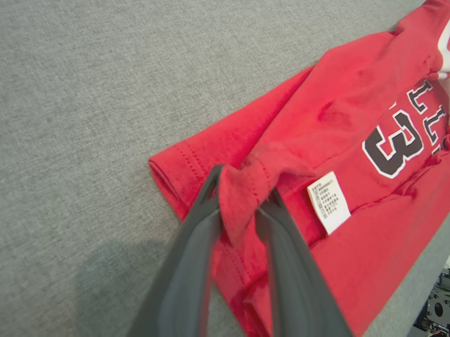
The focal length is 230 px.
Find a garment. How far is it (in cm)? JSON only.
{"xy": [307, 132], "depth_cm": 14.2}
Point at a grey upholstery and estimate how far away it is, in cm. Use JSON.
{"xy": [76, 82], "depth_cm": 11.6}
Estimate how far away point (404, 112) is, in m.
0.200
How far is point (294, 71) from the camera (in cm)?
17.3
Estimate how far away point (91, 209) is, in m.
0.101
